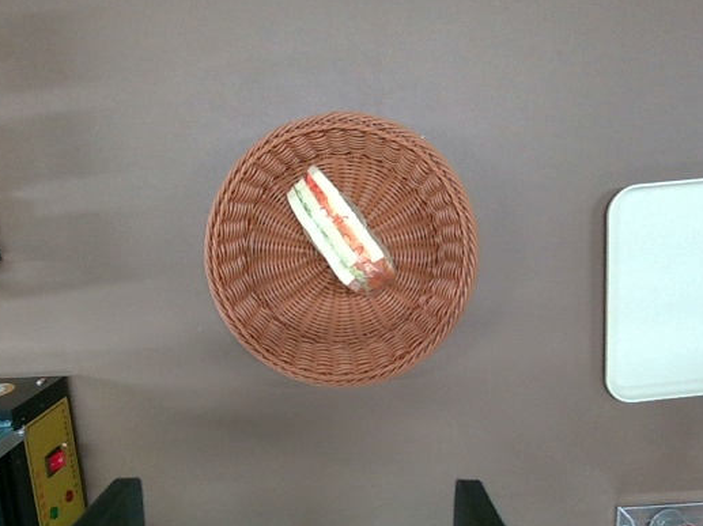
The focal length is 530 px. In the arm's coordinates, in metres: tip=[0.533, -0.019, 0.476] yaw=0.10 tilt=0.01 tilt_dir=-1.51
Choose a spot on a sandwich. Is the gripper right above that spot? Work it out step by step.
Sandwich: pixel (339, 229)
Where the gripper would land: (329, 293)
Error right in the picture: about 0.013 m
Error up in the picture: about 0.075 m
Picture right, in the arm's axes = (cos(yaw), sin(yaw)) = (cos(0.10), sin(0.10)) = (0.995, 0.100)
Picture up, in the arm's axes = (-sin(yaw), cos(yaw)) = (-0.100, 0.995)
Move = error right * picture right + error up * picture up = 0.013 * (0.995, 0.100) + 0.075 * (-0.100, 0.995) = (0.005, 0.076) m
Goal = tip + move = (0.533, -0.019) + (0.005, 0.076) = (0.538, 0.057) m
Distance to move = sqrt(0.005^2 + 0.076^2) = 0.076 m
Lined up (within 0.02 m)? 0.076 >= 0.02, so no
